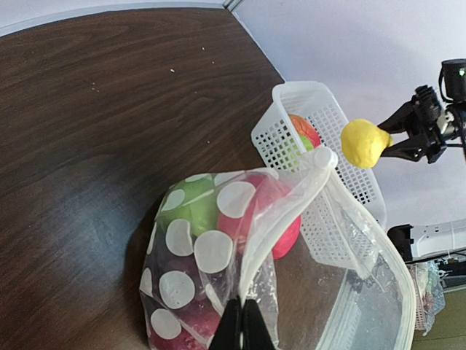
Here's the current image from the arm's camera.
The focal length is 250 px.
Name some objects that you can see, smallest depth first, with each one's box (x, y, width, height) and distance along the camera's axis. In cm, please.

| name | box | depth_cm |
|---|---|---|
| red fruit | [173, 299, 48, 42] | 16.3 |
| green fruit | [157, 174, 61, 62] | 20.2 |
| white plastic basket | [251, 82, 136, 147] | 37.3 |
| green fruit | [299, 135, 15, 16] | 41.8 |
| red fruit | [289, 114, 32, 35] | 47.3 |

